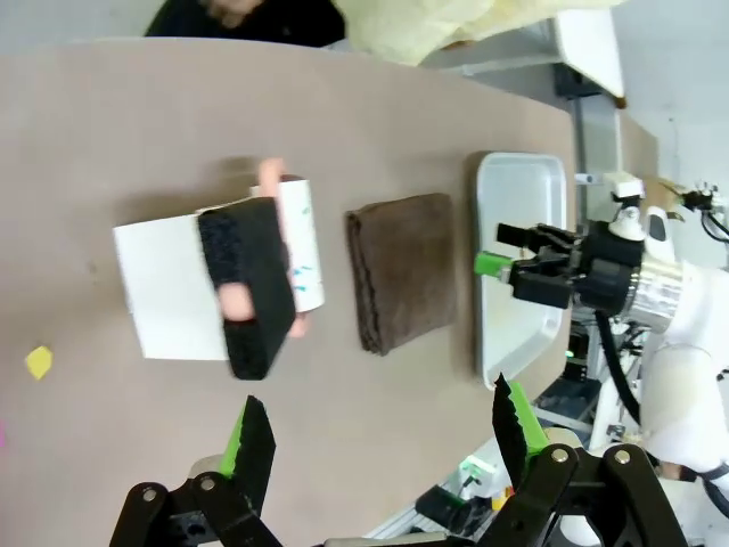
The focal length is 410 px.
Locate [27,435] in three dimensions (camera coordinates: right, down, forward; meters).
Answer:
(-0.262, 0.107, 0.221)

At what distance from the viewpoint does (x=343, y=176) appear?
1.290 feet

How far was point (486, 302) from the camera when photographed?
613mm

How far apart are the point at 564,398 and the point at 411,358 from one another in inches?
84.40

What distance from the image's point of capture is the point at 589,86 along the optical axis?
2.850 m

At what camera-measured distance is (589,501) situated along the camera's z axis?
88mm

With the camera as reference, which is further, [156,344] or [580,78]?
[580,78]

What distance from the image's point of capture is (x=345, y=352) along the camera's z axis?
16.91 inches

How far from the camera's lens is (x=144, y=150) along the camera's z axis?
260 mm

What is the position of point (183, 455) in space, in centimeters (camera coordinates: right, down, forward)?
(-16.6, 14.1, 31.8)

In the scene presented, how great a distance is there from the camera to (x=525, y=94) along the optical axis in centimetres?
256.0

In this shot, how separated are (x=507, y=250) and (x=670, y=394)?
0.368m

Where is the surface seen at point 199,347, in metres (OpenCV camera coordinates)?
(-0.121, 0.036, 0.270)

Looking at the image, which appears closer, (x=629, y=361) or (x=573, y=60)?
(x=573, y=60)

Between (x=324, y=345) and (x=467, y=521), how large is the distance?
0.741 meters

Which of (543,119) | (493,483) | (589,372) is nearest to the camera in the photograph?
(543,119)

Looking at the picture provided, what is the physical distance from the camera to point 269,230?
0.218m

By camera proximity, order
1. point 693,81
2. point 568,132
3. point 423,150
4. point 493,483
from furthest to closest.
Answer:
1. point 693,81
2. point 493,483
3. point 568,132
4. point 423,150

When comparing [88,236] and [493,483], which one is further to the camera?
[493,483]

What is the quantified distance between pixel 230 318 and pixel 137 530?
118 millimetres

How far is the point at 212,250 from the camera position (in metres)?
0.169

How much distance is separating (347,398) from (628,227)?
1.107 feet

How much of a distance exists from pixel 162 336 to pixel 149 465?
12.3 cm
